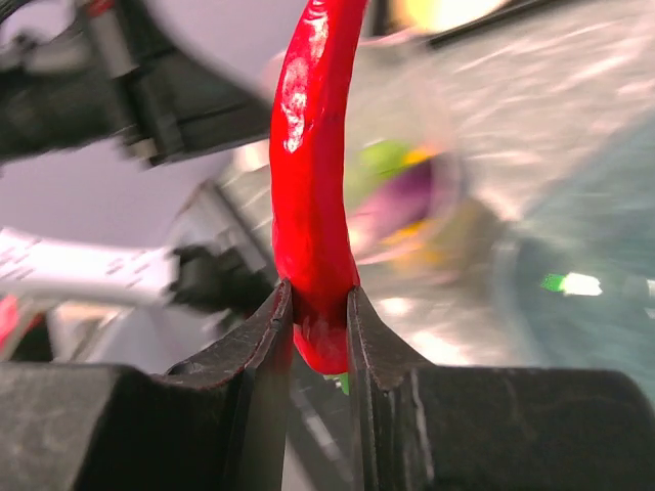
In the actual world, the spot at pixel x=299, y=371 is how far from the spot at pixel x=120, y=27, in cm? 43.8 cm
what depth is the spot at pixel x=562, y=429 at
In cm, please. 3.0 cm
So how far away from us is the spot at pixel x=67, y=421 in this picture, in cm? 3.1 cm
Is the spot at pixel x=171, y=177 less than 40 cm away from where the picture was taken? No
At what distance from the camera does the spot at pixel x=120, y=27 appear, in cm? 20.4 cm
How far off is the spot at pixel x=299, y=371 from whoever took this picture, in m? 0.533 m
